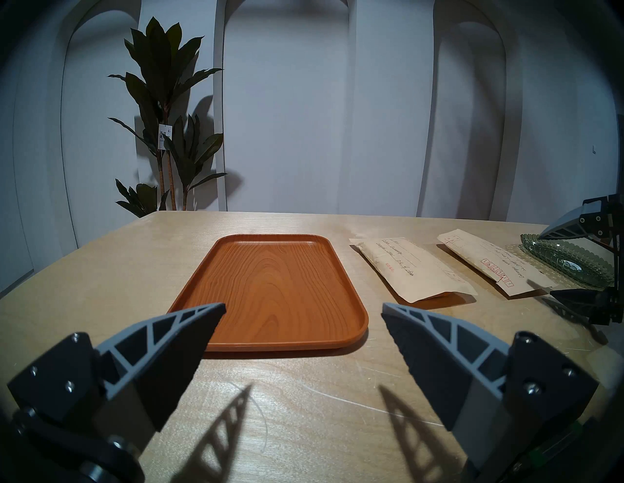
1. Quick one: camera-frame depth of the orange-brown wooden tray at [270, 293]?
Roughly 24.2 cm from the viewpoint.
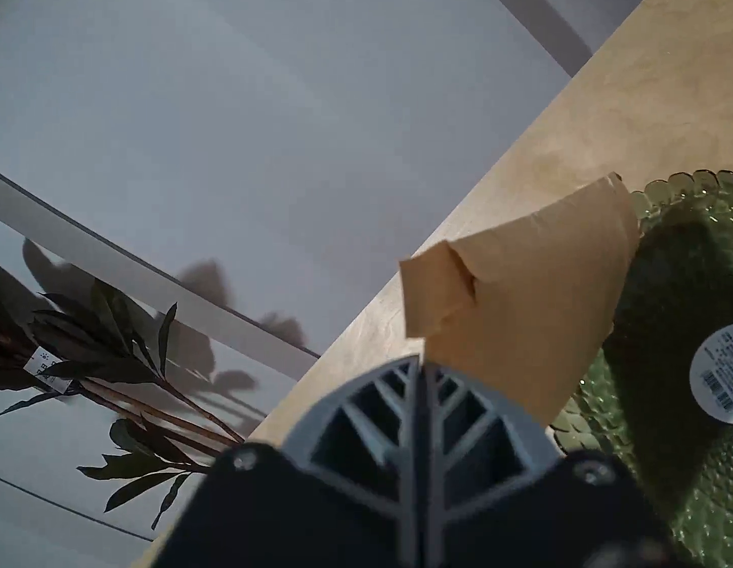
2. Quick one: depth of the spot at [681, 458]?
Roughly 19.0 cm from the viewpoint.
